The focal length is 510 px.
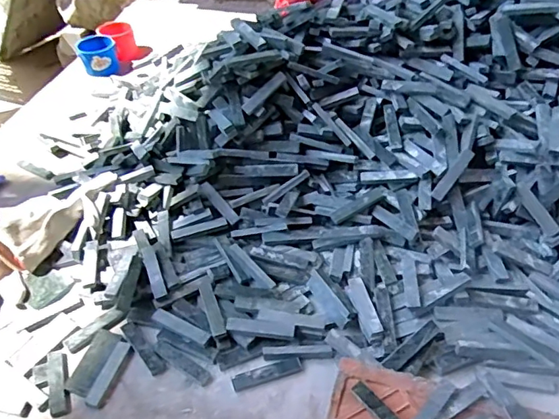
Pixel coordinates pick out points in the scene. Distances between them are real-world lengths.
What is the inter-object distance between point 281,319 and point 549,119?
36.2 centimetres

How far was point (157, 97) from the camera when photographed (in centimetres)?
65.1

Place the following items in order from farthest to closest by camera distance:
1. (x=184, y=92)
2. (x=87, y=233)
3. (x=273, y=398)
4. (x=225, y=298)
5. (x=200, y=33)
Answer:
(x=200, y=33), (x=184, y=92), (x=87, y=233), (x=225, y=298), (x=273, y=398)

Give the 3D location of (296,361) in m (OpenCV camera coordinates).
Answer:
(0.015, 0.138, 0.463)

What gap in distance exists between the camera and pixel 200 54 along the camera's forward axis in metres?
0.617

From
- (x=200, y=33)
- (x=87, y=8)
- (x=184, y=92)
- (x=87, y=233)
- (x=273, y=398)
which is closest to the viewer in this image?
(x=273, y=398)

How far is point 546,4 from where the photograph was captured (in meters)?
0.547

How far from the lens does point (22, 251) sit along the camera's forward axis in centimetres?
50.9

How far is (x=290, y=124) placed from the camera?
61.3 cm

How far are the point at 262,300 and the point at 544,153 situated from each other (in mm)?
331

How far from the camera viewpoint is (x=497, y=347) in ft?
1.459

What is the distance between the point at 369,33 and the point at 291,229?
0.246m

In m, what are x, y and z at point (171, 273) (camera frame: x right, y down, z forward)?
(-0.110, 0.065, 0.519)

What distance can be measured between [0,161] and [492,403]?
630mm

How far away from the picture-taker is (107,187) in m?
0.578

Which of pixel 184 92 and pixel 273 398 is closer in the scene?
pixel 273 398

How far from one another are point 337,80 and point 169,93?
205 mm

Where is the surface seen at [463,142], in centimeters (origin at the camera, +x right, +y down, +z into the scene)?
(20.0, -7.3, 55.5)

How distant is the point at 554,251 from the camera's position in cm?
52.2

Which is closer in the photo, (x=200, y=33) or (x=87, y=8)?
(x=200, y=33)

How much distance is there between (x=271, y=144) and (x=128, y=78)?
343mm

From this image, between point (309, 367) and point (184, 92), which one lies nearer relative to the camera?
point (309, 367)

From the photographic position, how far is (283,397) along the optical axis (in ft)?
1.457
